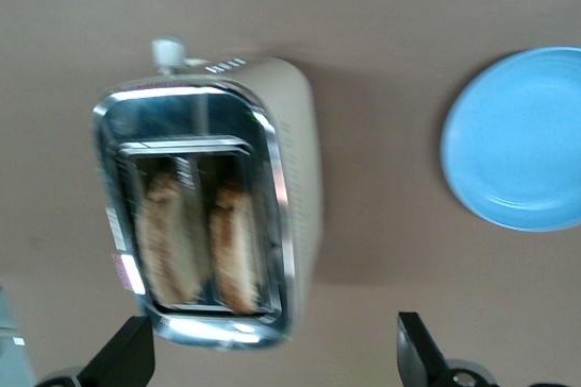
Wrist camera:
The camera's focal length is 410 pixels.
If the gripper's lateral error is its position minus the toaster's, with rightward positive in the camera view, is that error positive or negative? -> positive
Which vertical edge of the frame is the closest one to the blue plate at (541, 146), left or right? -> right
Which side border of the image, left or right, has more space between it and the blue plate at (541, 146)? -> left
